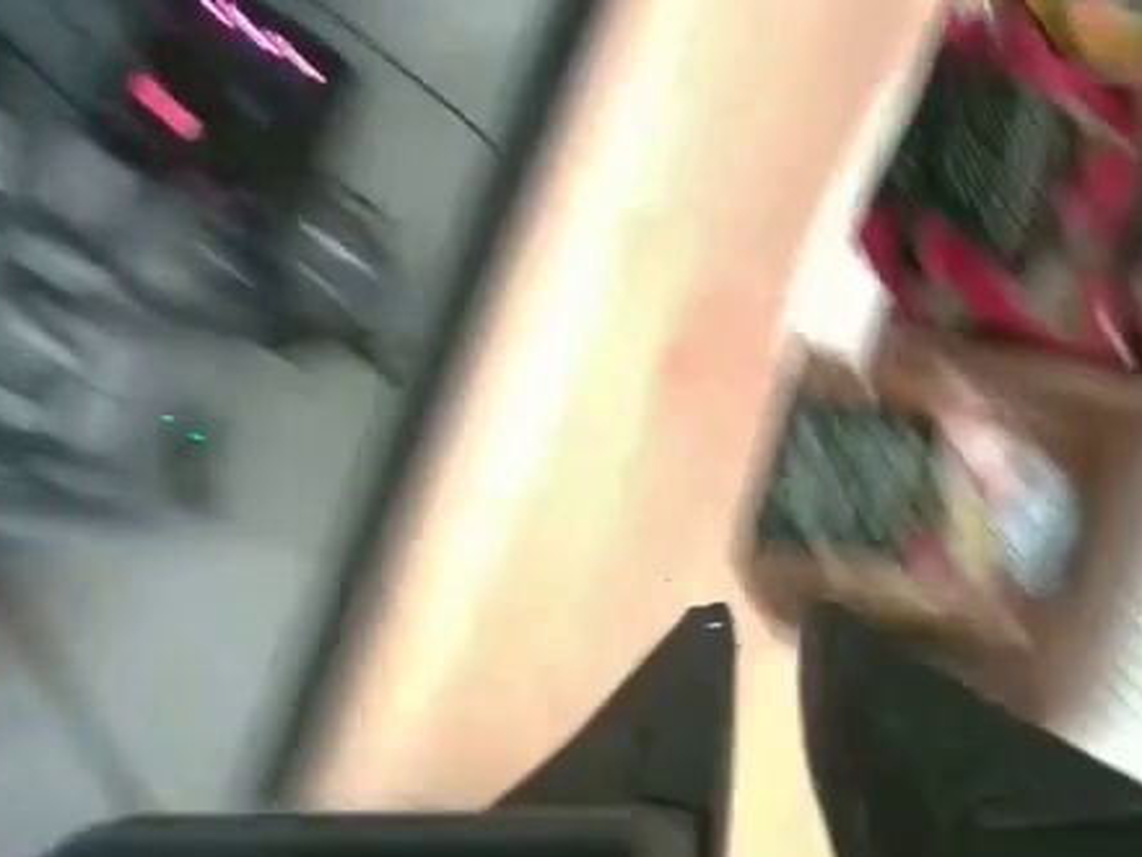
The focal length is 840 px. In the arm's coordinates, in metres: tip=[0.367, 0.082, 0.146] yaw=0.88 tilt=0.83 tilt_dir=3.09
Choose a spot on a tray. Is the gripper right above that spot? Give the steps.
Tray: pixel (1088, 611)
Where the gripper would land: (1023, 673)
Error right in the image ≈ 0.020 m
Error up in the image ≈ 0.014 m
Image right, in the arm's axes = (cos(yaw), sin(yaw)) = (cos(0.88), sin(0.88)) = (0.637, 0.771)
Image up, in the arm's axes = (-sin(yaw), cos(yaw)) = (-0.771, 0.637)
Move = error right × image right + error up × image up = 0.020 × (0.637, 0.771) + 0.014 × (-0.771, 0.637) = (0.002, 0.024) m
Goal = tip + move = (0.367, 0.082) + (0.002, 0.024) = (0.369, 0.106) m
Distance to move = √(0.002² + 0.024²) = 0.024 m
Lined up (within 0.02 m)? 0.024 ≥ 0.02, so no
